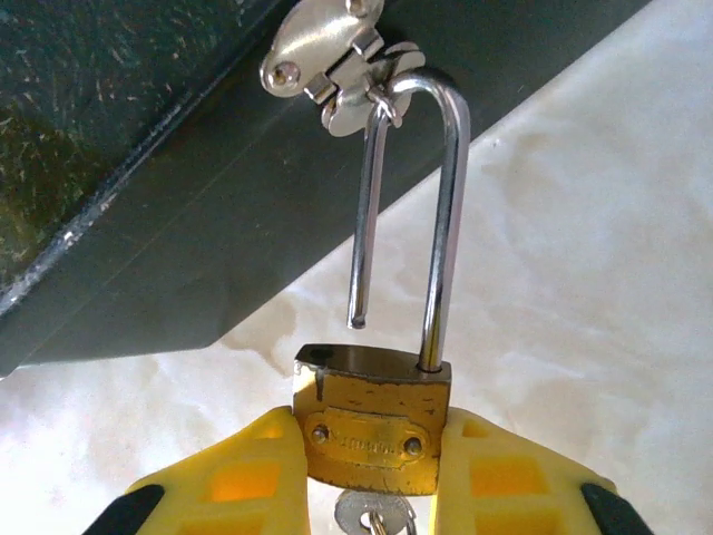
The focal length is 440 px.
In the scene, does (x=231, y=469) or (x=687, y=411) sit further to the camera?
(x=687, y=411)

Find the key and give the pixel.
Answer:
(377, 518)

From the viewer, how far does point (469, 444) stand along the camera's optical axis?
7.5cm

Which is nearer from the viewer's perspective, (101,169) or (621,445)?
(101,169)

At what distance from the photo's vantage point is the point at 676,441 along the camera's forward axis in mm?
107

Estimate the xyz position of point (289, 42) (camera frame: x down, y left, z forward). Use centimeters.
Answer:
(-3.5, 1.0, 6.7)

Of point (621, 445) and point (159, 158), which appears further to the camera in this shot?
point (621, 445)

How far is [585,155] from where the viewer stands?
0.121m

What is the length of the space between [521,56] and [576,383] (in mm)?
86

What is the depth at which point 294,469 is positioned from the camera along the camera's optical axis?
0.227 ft

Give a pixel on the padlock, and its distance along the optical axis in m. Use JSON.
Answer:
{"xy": [373, 390], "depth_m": 0.080}

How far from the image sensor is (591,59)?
4.81 inches

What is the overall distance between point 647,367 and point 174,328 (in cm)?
13.6

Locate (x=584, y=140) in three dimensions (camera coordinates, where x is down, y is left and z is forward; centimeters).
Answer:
(-3.7, -6.4, 12.1)

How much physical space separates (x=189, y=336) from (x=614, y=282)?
5.23 inches

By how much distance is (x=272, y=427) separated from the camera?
0.269ft

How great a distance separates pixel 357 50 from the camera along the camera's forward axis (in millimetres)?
72

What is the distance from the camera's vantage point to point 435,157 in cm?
13.0

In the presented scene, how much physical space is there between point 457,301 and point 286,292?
62 mm
